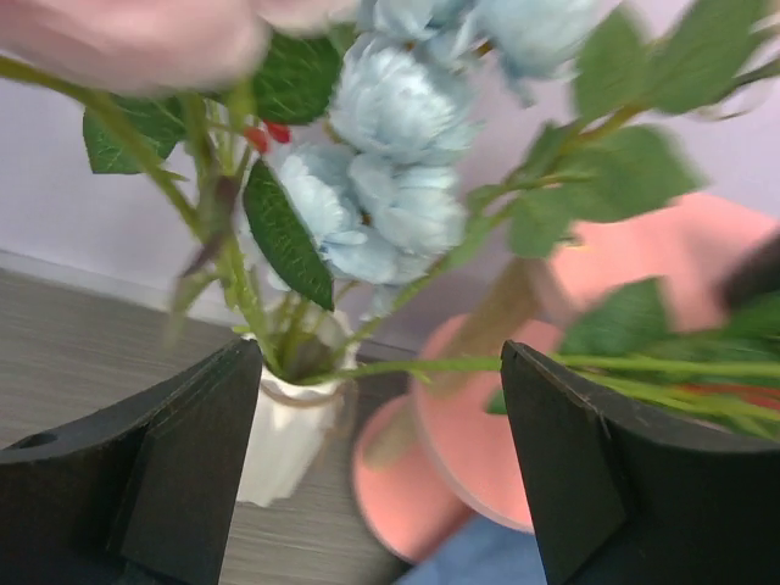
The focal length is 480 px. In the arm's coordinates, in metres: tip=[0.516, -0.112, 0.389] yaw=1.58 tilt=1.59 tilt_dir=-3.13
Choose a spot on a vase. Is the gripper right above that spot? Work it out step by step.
Vase: pixel (296, 417)
Going straight down, the gripper lands at: (248, 578)
Offset right in the image: about -0.003 m
Offset up in the image: about 0.054 m
Image right, in the arm's axes = (cos(yaw), sin(yaw)) = (cos(1.58), sin(1.58)) = (-0.009, 1.000)
Image up, in the arm's axes = (-sin(yaw), cos(yaw)) = (-1.000, -0.009)
Move = offset right * image right + offset up * image up = -0.003 * (-0.009, 1.000) + 0.054 * (-1.000, -0.009) = (-0.054, -0.003) m
Target = tip + move = (0.516, -0.112) + (-0.054, -0.003) = (0.462, -0.115) m
Length of the move = sqrt((-0.054)^2 + (-0.003)^2) = 0.054 m
Lined up (within 0.02 m)? 0.054 >= 0.02, so no
